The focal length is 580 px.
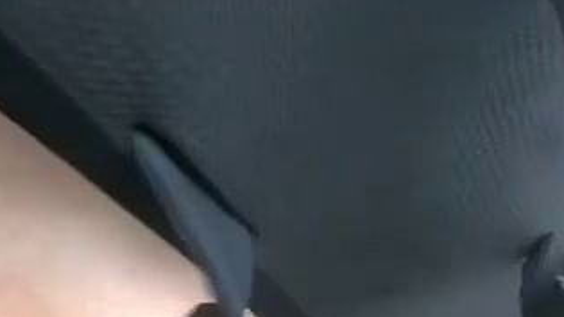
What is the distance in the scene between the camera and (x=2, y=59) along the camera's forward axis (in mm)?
83

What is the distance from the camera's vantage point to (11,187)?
3.68 inches

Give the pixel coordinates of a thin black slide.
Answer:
[373, 111]

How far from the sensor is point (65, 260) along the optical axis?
0.348 ft

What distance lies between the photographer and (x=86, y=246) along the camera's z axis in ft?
0.354

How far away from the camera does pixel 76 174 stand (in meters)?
0.100

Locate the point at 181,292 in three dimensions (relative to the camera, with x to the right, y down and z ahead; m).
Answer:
(-0.023, 0.031, 0.130)

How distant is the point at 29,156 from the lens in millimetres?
94

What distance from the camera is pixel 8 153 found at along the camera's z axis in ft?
0.298

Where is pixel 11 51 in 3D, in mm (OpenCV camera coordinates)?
(-40, -16, 83)

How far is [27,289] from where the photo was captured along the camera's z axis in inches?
4.06
